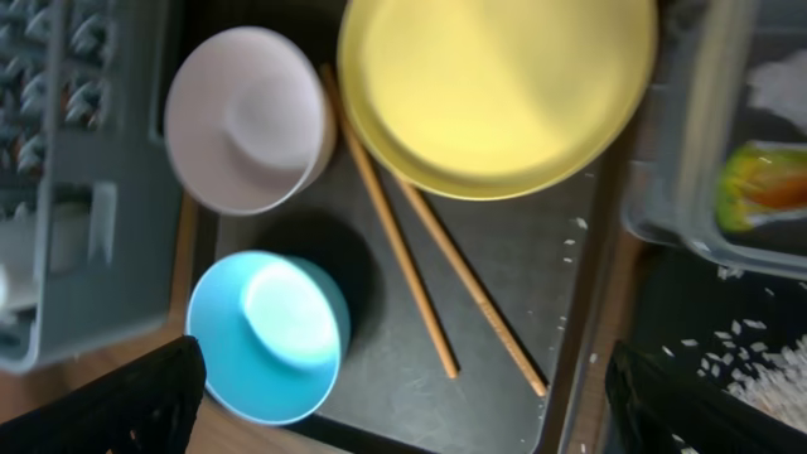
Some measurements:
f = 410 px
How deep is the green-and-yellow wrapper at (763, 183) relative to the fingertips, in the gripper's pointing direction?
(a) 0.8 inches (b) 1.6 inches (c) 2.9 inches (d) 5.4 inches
d
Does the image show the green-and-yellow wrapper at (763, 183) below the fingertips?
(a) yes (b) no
b
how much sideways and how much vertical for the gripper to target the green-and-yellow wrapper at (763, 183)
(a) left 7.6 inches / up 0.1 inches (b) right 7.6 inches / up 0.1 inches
b
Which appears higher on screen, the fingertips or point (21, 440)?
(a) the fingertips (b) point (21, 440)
a
